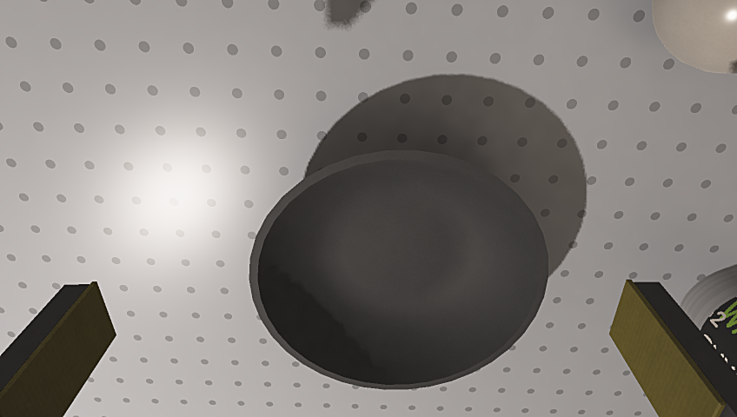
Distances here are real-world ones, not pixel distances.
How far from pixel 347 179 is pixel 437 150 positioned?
3.5 centimetres

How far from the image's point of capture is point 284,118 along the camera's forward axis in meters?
0.166

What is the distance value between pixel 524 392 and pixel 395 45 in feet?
0.584

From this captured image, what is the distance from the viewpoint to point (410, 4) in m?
0.148

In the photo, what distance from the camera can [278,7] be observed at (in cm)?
14.9

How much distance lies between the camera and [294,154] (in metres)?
0.173

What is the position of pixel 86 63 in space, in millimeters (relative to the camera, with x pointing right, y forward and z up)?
(-94, 157, 48)

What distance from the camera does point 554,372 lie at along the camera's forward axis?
0.227 metres

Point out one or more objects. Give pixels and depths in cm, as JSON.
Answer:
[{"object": "bowl", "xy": [398, 269], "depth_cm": 19.3}]

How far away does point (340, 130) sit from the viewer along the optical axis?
16.8cm

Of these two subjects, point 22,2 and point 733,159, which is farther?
point 733,159

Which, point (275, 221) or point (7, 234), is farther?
point (7, 234)

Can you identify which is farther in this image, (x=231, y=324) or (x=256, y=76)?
(x=231, y=324)

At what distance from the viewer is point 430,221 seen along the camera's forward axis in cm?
18.2

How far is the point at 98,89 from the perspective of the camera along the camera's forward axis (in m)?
0.162

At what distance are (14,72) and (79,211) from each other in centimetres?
5.4

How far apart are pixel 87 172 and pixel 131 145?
22mm

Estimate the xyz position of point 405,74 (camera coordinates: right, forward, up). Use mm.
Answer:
(12, 159, 45)
